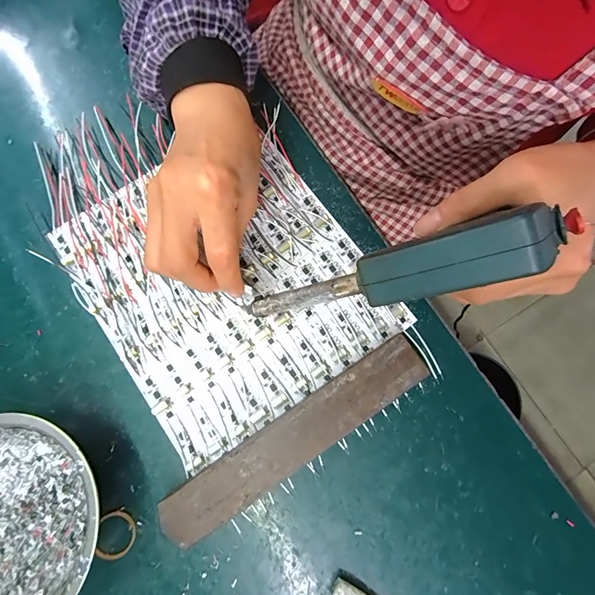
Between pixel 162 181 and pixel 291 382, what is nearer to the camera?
pixel 162 181

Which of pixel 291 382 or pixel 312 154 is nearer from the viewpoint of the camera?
pixel 291 382

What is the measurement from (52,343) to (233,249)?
0.17 m

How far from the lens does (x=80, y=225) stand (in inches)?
11.00

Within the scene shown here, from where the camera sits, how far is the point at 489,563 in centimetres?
22.6

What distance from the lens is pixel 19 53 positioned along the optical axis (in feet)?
1.07

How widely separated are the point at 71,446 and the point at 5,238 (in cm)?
19.0

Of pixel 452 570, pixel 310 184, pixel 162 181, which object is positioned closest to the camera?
pixel 162 181

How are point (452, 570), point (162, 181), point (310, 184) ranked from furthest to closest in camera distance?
point (310, 184)
point (452, 570)
point (162, 181)

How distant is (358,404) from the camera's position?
0.769 feet

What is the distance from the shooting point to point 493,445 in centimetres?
24.2

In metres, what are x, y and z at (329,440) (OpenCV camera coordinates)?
(0.022, 0.096, 0.231)

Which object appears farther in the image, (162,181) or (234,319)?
(234,319)

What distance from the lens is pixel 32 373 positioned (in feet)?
0.86

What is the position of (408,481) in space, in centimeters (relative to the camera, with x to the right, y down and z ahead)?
(7.6, 12.6, 23.7)

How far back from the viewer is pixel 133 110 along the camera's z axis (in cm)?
30.7

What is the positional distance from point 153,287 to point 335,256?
14.5cm

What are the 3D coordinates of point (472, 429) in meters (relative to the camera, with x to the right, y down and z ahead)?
(0.124, 0.094, 0.245)

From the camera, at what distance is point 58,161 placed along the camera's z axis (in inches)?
11.73

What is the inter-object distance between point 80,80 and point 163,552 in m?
0.40

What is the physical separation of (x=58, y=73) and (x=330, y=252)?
30.6 cm

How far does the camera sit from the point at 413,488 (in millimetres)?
236

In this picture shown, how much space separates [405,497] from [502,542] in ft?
0.23
